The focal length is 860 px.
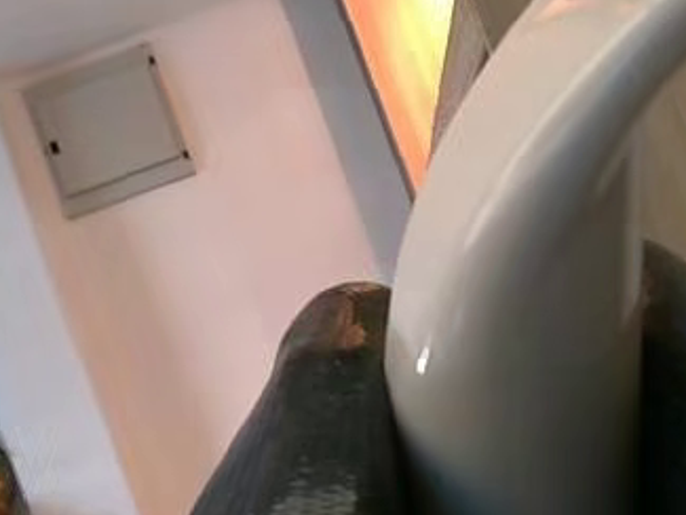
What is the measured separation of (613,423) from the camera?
0.207 ft

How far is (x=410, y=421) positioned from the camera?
6.6cm

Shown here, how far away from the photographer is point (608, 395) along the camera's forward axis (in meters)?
0.062

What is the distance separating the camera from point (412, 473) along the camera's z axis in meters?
0.067

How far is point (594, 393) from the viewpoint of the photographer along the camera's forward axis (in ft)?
0.203

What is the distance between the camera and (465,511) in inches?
2.58

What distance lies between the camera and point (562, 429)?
2.43 inches

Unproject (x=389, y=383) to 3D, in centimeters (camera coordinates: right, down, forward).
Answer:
(0.4, 1.0, 6.9)

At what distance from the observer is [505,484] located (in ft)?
0.208

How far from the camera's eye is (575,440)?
0.062m
